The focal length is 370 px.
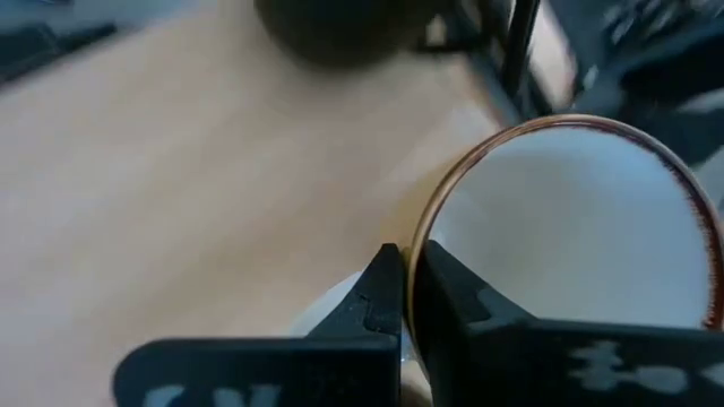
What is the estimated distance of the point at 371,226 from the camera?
24.2 cm

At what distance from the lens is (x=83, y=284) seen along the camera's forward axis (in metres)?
0.17

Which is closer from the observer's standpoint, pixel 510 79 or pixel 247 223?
pixel 247 223

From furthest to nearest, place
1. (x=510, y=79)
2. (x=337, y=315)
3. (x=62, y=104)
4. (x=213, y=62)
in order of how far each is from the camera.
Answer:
(x=510, y=79) > (x=213, y=62) > (x=62, y=104) > (x=337, y=315)

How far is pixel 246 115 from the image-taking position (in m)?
0.21

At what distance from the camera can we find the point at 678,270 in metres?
0.12

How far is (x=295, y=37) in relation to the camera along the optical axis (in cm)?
18.0

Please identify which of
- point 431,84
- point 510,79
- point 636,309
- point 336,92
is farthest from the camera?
point 510,79

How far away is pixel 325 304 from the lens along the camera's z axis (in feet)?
0.73

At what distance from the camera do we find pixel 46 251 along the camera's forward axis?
0.17 m

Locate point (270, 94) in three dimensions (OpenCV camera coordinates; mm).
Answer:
(-54, -66, 218)

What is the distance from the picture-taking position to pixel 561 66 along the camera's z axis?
0.56 m

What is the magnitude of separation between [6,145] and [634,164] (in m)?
0.26

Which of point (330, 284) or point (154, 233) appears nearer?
point (154, 233)

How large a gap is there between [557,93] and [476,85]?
330 mm

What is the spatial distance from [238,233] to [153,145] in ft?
0.21

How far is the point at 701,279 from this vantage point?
0.12 meters

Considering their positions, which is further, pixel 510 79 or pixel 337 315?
pixel 510 79

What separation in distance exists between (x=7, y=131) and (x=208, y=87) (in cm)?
9.1

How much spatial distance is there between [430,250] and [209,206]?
5.71 inches

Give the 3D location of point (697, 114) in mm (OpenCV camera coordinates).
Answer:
(359, -95, 381)

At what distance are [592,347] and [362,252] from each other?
0.674 feet

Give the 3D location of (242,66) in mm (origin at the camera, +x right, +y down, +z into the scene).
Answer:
(-69, -81, 211)
